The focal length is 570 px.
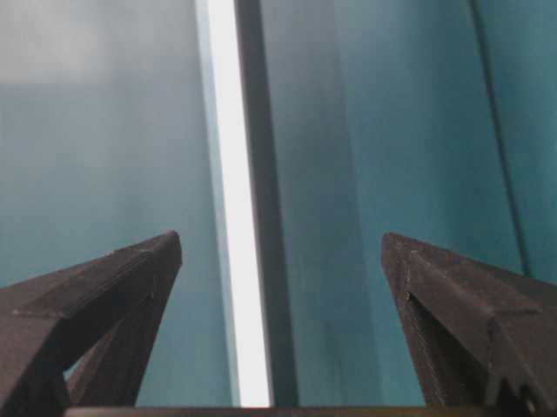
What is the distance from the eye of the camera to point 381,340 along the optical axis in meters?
0.343

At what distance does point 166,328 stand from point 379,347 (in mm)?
132

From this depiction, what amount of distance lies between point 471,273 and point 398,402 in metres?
0.252

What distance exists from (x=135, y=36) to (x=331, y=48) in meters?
0.134

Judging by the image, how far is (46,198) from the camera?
1.213 ft

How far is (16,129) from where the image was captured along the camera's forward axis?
37.8cm

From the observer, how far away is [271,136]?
369mm

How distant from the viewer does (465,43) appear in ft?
1.213

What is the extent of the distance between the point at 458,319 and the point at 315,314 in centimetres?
25.5

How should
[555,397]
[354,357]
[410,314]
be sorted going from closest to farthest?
[555,397] → [410,314] → [354,357]

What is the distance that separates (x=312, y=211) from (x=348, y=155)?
43mm

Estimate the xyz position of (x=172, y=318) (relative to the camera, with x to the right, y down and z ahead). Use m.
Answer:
(-0.064, 0.064, 0.355)

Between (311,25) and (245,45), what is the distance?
46 millimetres

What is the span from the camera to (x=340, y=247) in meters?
0.356

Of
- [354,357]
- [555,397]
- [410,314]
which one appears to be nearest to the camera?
[555,397]

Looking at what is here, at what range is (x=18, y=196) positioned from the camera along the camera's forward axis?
0.371 meters

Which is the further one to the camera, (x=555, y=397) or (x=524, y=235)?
(x=524, y=235)

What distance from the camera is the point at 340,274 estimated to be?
0.353m

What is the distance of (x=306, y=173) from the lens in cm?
36.4

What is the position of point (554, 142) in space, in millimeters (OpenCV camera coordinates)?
(169, -45, 340)

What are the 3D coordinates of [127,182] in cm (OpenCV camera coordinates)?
(-9.6, -2.3, 36.9)

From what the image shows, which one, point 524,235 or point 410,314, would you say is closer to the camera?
point 410,314

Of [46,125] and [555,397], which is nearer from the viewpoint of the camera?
[555,397]
